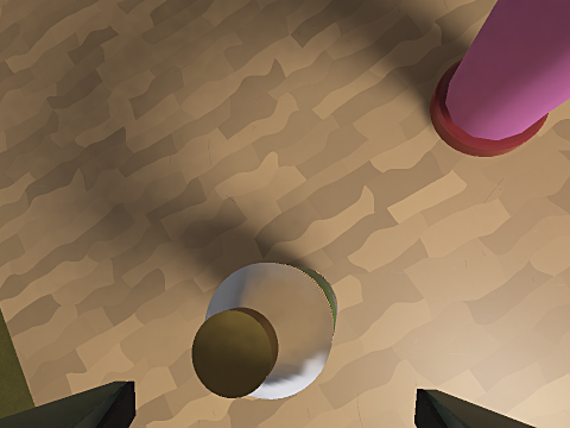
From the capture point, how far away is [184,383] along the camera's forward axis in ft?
1.06

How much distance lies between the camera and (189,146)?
0.36 meters

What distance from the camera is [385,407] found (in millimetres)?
293

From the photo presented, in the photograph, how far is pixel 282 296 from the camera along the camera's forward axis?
163 mm

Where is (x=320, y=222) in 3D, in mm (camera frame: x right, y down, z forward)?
(32, 8, 327)

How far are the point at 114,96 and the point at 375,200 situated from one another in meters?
0.30

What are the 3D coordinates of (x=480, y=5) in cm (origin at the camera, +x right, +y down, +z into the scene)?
(18.4, -19.7, 33.6)

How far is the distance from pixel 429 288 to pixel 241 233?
0.570 feet

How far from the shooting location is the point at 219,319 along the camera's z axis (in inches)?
5.08

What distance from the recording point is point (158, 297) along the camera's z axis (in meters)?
0.34

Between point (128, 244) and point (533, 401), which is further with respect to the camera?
point (128, 244)

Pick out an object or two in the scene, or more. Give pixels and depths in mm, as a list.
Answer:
- bottle (251, 339): 126 mm

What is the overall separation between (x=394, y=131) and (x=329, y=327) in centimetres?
21.8

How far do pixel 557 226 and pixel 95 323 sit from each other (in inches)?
16.83

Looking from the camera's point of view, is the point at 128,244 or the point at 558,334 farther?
the point at 128,244

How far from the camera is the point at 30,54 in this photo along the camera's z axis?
0.42m

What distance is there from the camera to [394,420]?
290 mm
